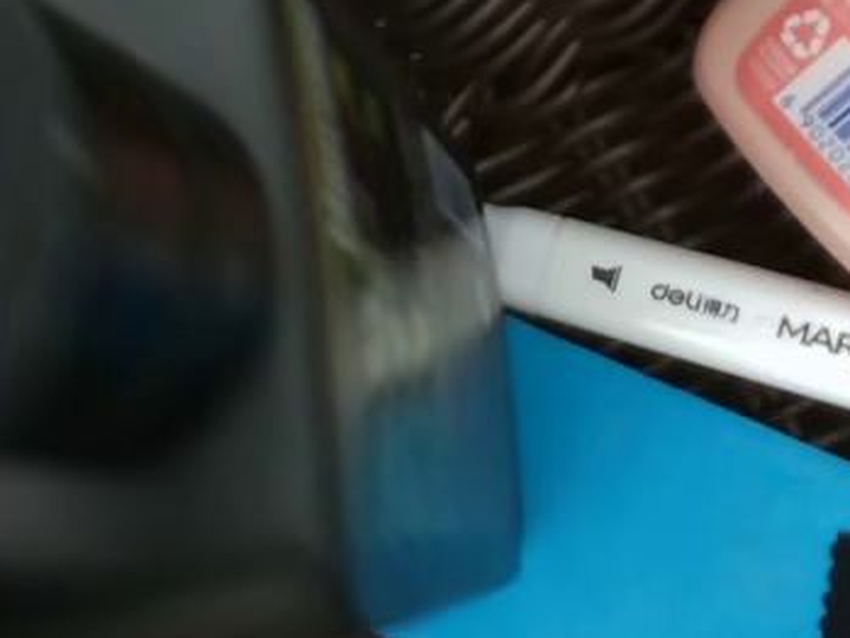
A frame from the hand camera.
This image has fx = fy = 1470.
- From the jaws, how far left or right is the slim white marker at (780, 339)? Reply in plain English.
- I'd say 6.3 cm right.
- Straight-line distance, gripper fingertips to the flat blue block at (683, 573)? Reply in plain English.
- 9.6 cm away.
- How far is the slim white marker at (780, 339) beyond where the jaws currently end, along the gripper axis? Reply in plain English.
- About 8.1 cm.
